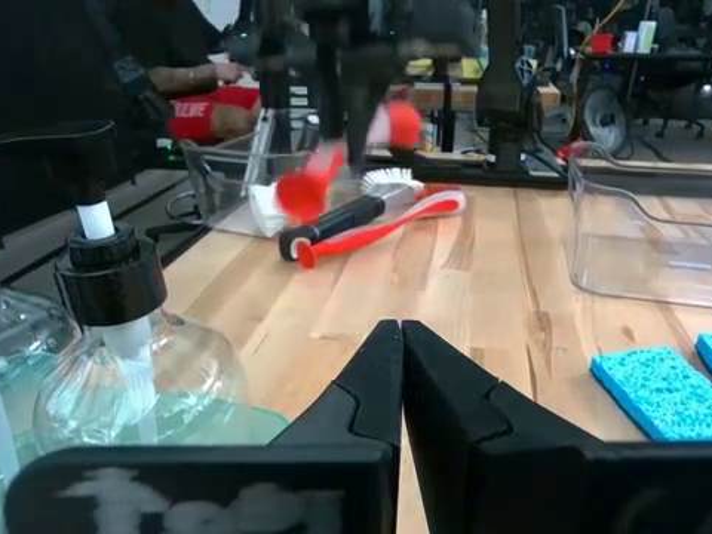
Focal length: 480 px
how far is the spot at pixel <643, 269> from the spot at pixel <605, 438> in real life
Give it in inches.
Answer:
Best guess: 10.0in.
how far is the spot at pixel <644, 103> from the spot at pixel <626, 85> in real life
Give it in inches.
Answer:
Best guess: 9.1in.
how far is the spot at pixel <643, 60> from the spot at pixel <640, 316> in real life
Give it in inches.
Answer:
Best guess: 151.6in.
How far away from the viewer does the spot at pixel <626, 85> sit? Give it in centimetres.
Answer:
Somewhere near 349.5cm.
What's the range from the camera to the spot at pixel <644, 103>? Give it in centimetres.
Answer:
Looks like 358.4cm.
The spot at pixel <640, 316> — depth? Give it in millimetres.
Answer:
412mm or so.
